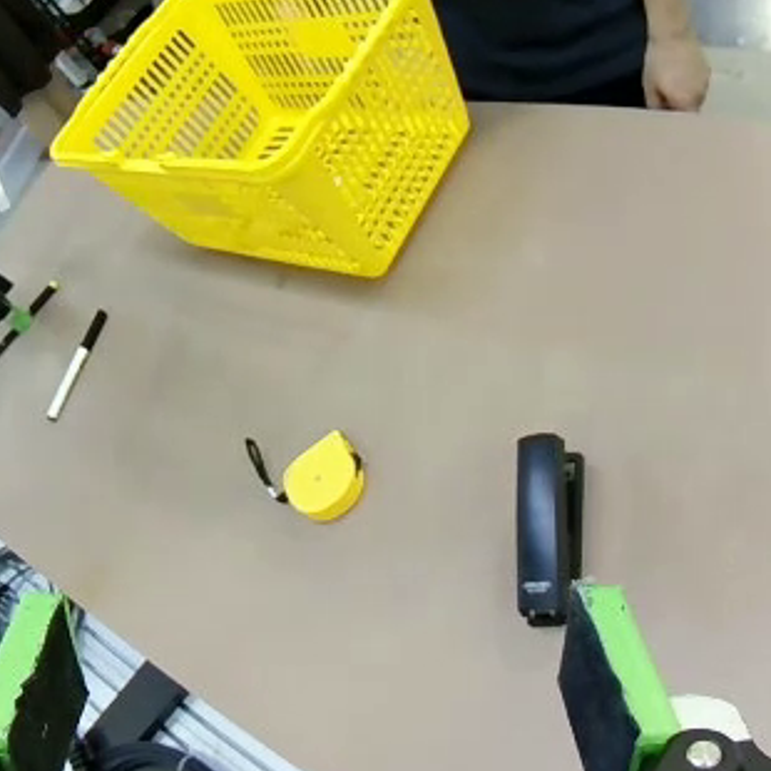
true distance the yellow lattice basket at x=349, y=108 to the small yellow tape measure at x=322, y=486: 291 millimeters.
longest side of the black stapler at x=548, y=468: 118 millimeters.
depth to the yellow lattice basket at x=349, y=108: 688 millimeters.
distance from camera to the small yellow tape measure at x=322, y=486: 667 millimeters.
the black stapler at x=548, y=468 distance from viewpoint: 540 millimeters.
